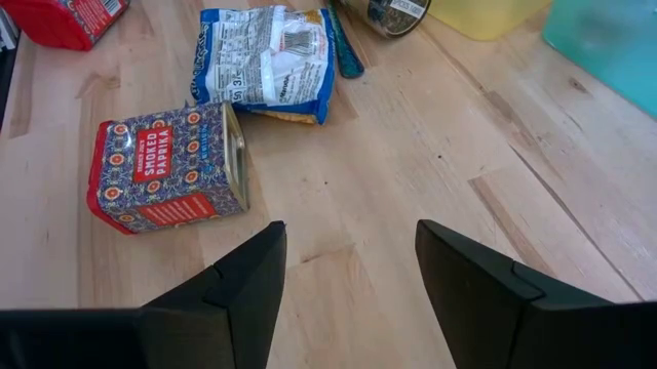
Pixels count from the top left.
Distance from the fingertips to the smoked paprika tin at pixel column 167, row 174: 0.129 meters.
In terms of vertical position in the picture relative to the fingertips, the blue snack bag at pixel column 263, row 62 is further up.
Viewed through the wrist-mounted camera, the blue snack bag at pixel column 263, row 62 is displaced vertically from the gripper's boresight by 0.052 meters up.
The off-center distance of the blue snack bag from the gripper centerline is 0.056 meters left.
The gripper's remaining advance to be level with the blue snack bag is 0.160 meters.
